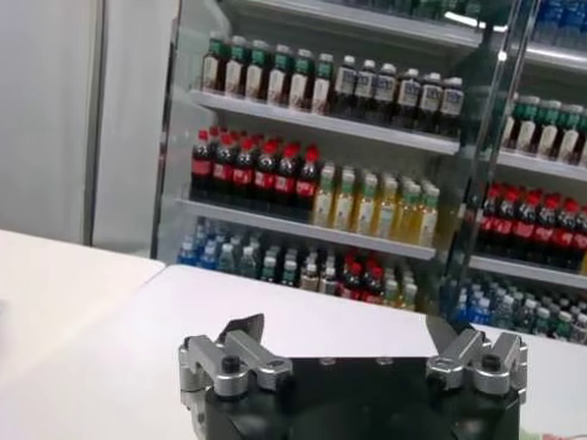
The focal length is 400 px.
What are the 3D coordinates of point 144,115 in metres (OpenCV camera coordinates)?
(-0.704, -0.495, 1.934)

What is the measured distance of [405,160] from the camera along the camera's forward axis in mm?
1547

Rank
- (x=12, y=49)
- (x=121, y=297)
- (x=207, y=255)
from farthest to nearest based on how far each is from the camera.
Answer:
1. (x=12, y=49)
2. (x=207, y=255)
3. (x=121, y=297)

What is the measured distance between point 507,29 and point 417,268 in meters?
0.810

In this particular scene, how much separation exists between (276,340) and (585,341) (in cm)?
137.3

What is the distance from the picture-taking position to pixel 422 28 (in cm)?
120.1

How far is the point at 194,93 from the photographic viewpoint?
1311mm

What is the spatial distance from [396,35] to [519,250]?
83.7 cm

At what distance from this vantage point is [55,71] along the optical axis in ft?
6.322

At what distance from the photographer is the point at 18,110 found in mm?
1991

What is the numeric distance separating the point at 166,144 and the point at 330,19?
0.652m

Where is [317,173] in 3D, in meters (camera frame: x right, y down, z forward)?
(0.084, -0.156, 1.344)

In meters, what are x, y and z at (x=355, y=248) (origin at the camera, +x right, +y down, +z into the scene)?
(0.243, 0.108, 1.511)

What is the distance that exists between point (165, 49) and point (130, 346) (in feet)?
5.699

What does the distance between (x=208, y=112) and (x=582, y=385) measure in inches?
53.23

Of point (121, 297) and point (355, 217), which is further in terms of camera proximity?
point (355, 217)

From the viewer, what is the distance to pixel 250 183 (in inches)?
52.79

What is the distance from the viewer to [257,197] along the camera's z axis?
4.437 feet

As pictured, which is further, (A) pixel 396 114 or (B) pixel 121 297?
(A) pixel 396 114

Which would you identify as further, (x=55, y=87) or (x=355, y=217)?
(x=55, y=87)

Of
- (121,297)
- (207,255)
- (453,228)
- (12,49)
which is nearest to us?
(121,297)

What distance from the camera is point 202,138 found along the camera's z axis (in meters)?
1.342

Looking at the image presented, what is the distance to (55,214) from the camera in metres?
2.099
